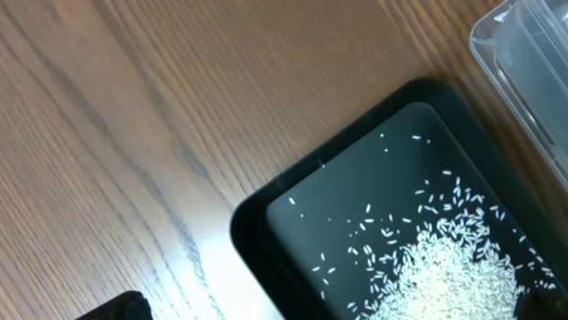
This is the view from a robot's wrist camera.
the spot at (266, 134) camera depth: 33 cm
the spot at (394, 29) range from camera: 32 cm
camera depth of the spot at (87, 197): 36 cm
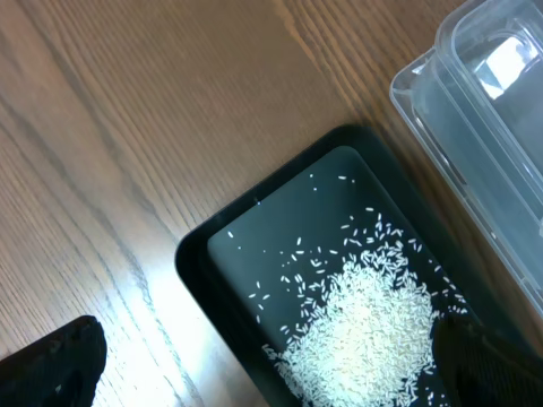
the spot at (158, 388) camera depth: 33 cm
the spot at (430, 284) range from camera: 32 cm
camera depth of the spot at (197, 262): 33 cm
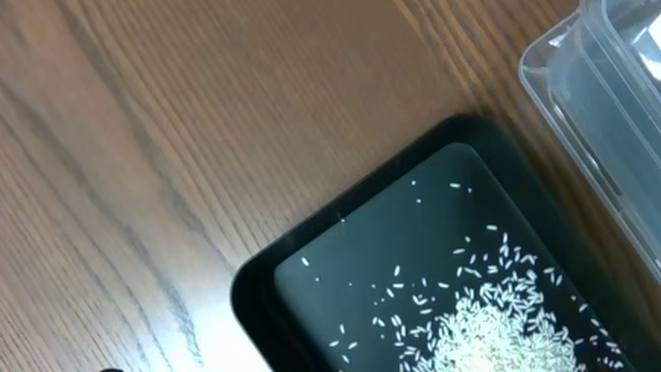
the spot at (553, 47) camera depth: 31 cm
the spot at (253, 32) range from camera: 34 cm
camera depth of the spot at (315, 292): 32 cm
